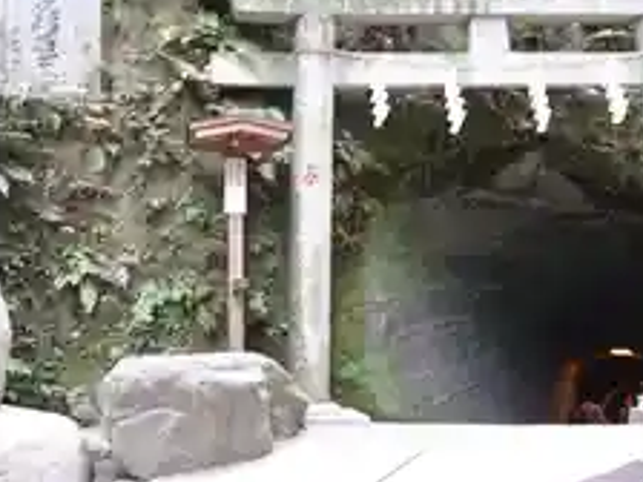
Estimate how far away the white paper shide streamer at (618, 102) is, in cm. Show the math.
Endpoints: (614, 82), (622, 123)
Physical size ~ 38.5 cm
Size in the image = sqrt((622 - 614)**2 + (123 - 82)**2) = 42 px
Focal length ~ 910 px
Depth = focal length * physical size / size in the image = 910 * 38.5 / 42 = 834.2 cm
